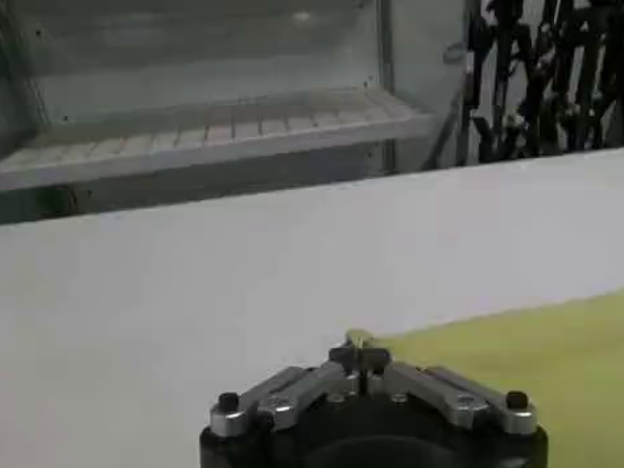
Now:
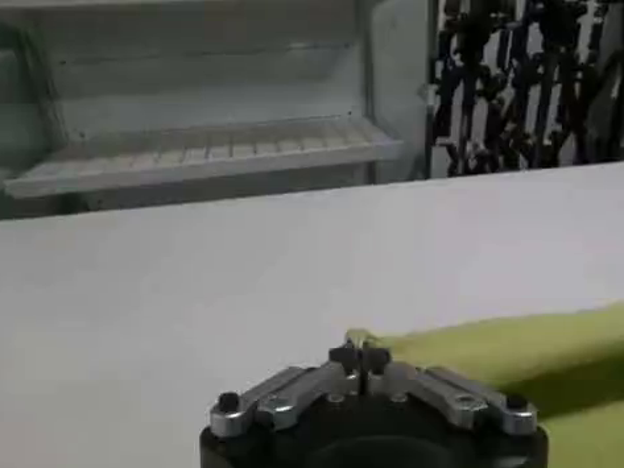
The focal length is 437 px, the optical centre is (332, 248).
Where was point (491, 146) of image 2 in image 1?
[531, 119]
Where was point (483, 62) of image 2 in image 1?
[521, 20]
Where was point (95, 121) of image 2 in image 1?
[80, 101]
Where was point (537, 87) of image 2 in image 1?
[580, 48]
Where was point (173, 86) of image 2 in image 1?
[166, 58]
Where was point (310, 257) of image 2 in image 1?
[349, 288]
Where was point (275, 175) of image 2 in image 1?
[283, 157]
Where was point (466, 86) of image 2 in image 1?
[500, 49]
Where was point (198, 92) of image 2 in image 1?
[195, 65]
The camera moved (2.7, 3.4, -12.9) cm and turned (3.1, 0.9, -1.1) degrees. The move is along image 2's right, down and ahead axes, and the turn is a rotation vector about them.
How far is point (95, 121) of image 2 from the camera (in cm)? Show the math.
Same point in image 1: (80, 101)
Lens distortion: small
With the camera's turn undone = (80, 101) rotated by (-3.1, -0.9, 1.1) degrees = (78, 121)
Disparity in x = 78 - 95 = -17 px
Pixels from centre = 78 - 332 = -254 px
Depth = (focal length * move right - pixels from centre * move ahead) / disparity = (437 * 2.7 - (-254) * (-12.9)) / (-17) = (1179.9 - 3276.6) / (-17) = -2096.7 / (-17) = 123.3 cm
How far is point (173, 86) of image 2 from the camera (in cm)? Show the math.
Same point in image 1: (166, 58)
Lens distortion: small
With the camera's turn undone = (166, 58) rotated by (-3.1, -0.9, 1.1) degrees = (165, 81)
Disparity in x = 165 - 173 = -8 px, too small to triangulate
Depth by eye ~ 122.4 cm
